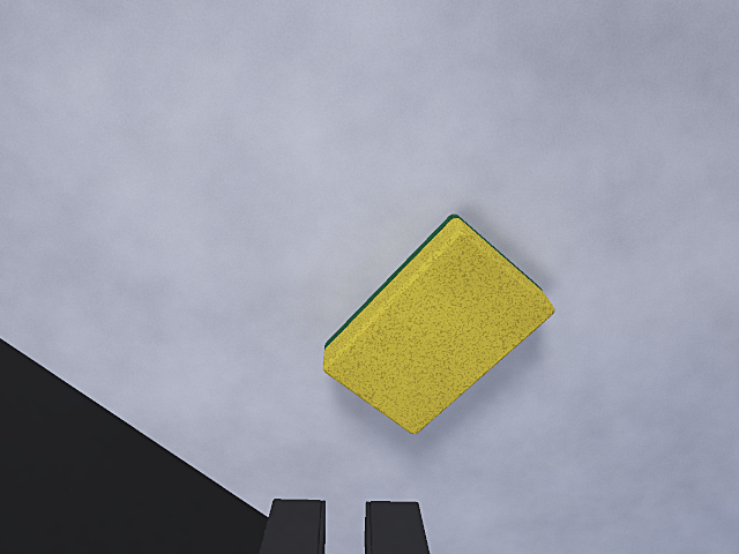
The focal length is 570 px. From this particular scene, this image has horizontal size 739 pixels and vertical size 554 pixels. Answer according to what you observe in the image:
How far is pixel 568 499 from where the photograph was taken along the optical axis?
388 millimetres

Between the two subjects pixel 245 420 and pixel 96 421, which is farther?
pixel 96 421

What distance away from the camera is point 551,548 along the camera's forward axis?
1.335 ft

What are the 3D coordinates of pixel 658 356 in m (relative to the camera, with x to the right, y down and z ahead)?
(0.171, 0.047, 0.342)

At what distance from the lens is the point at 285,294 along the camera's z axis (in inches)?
12.58

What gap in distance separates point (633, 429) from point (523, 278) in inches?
5.75

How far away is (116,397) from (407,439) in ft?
0.605

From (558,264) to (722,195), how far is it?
8.8 cm

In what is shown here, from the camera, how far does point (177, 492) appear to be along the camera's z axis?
1575mm

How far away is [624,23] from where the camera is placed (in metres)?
0.267

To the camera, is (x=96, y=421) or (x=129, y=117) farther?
(x=96, y=421)

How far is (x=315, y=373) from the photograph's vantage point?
13.45 inches

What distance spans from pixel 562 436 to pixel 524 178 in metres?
0.174

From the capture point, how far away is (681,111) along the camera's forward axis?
28.4 centimetres

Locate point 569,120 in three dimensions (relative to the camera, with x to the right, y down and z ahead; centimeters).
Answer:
(9.9, -7.7, 28.4)

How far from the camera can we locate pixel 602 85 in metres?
0.278
